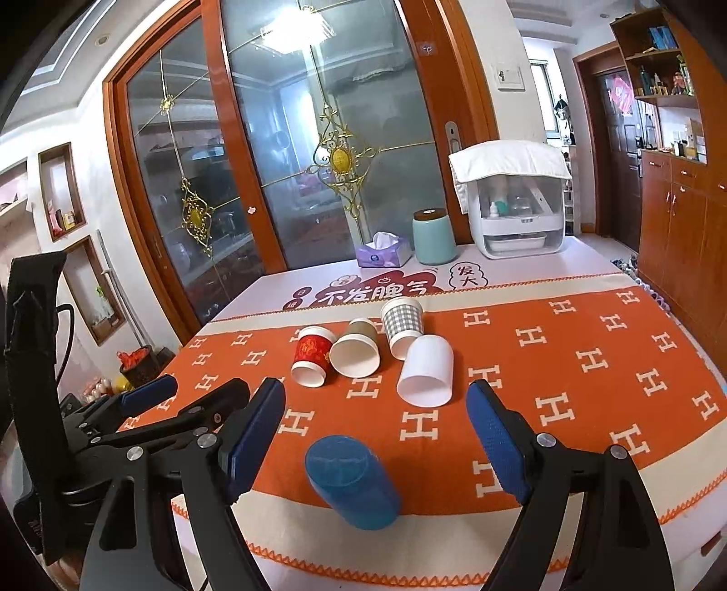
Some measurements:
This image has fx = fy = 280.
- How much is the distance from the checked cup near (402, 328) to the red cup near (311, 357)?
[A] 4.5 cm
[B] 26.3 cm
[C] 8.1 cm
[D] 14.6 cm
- D
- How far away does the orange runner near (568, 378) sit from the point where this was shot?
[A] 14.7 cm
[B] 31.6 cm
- B
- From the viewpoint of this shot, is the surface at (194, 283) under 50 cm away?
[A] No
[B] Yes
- A
